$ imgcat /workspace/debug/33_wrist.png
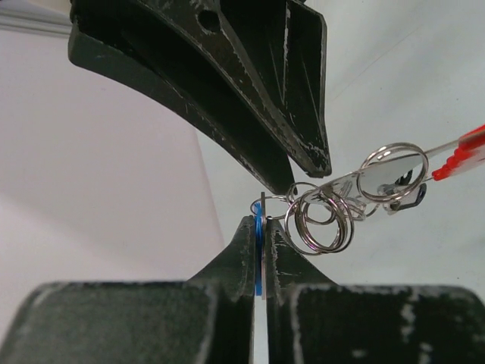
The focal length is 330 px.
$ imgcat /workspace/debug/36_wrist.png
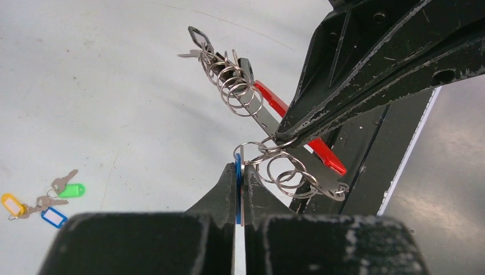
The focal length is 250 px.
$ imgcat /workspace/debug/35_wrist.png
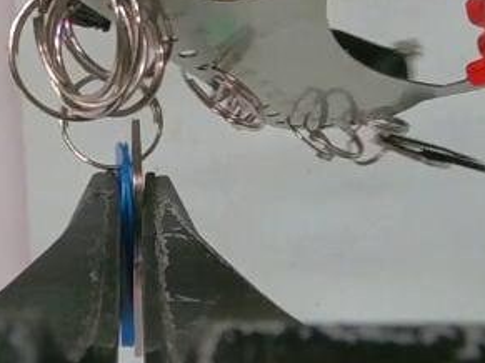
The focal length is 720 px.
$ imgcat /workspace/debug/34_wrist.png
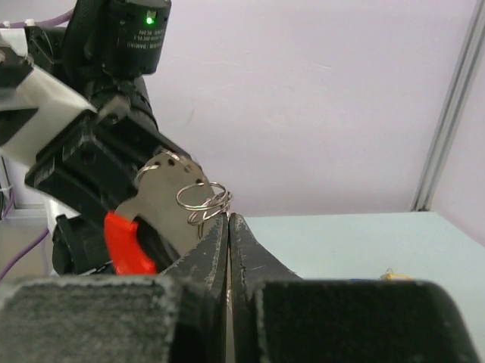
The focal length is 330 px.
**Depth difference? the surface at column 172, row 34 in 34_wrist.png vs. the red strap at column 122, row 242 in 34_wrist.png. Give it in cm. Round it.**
45 cm

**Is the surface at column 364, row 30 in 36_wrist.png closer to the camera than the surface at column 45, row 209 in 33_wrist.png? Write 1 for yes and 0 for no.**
1

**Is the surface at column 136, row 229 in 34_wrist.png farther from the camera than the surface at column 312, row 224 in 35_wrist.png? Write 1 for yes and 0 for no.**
0

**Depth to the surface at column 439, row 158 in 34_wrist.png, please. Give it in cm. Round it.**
83 cm

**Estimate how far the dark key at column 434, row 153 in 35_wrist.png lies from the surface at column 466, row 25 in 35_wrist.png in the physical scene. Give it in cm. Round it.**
7 cm

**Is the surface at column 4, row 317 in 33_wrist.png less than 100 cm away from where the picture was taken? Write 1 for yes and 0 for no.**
1

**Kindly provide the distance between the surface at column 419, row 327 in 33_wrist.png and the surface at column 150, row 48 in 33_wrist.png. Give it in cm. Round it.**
15 cm

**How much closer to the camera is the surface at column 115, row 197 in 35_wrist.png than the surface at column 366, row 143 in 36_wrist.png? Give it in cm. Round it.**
29 cm

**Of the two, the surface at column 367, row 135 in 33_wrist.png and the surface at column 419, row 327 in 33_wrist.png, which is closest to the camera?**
the surface at column 419, row 327 in 33_wrist.png

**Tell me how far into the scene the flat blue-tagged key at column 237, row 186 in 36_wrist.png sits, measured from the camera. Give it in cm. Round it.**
11 cm

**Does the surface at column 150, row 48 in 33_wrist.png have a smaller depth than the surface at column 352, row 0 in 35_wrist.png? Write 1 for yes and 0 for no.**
1

